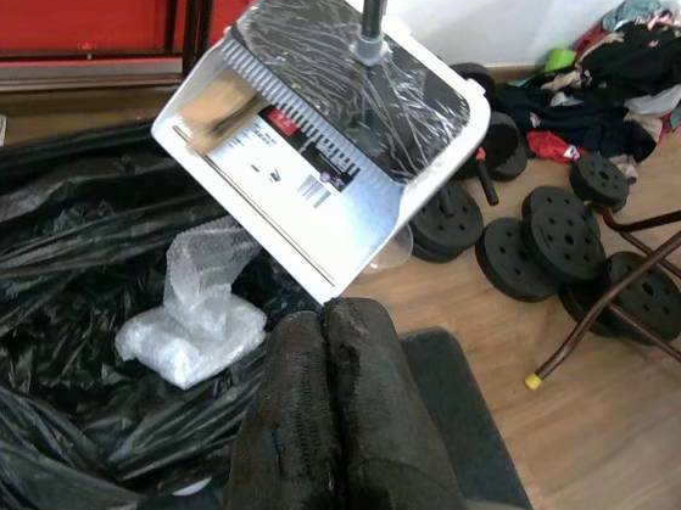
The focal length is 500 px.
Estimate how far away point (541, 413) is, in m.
0.983
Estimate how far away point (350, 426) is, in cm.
6.4
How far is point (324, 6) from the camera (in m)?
0.480
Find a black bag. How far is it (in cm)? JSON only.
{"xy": [51, 427], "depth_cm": 51.6}
